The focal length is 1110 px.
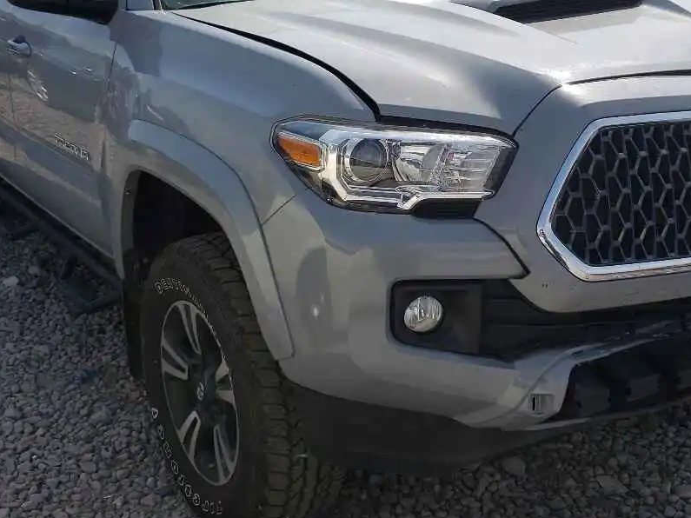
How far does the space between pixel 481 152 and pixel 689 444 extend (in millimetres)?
1658

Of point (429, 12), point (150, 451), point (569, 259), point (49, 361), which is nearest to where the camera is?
point (569, 259)

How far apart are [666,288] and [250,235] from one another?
98cm

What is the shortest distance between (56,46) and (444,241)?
6.58 feet

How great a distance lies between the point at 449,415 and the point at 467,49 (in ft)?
2.93

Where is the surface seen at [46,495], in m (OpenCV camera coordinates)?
(-0.93, 0.74, 3.49)

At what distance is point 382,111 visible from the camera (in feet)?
8.29

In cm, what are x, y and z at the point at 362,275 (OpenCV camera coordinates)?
(4, 4, 246)

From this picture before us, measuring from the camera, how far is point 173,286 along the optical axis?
121 inches

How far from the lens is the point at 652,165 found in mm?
2544

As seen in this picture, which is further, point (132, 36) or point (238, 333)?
point (132, 36)

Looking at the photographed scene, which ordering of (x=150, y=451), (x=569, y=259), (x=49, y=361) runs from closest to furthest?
(x=569, y=259) → (x=150, y=451) → (x=49, y=361)

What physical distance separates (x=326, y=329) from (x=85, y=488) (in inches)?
54.3

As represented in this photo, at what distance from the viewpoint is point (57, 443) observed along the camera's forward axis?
3804 mm

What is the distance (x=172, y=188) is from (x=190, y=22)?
48cm

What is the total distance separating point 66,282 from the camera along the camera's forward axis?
4445mm

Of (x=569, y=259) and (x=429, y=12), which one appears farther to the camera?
(x=429, y=12)

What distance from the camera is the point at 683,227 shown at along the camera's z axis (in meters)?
2.57

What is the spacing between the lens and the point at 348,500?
3353 millimetres

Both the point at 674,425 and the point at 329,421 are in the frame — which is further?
the point at 674,425

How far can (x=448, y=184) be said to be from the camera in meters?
2.48

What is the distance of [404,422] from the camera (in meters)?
2.57

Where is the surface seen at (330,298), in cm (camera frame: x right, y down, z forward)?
(-3, 9, 251)
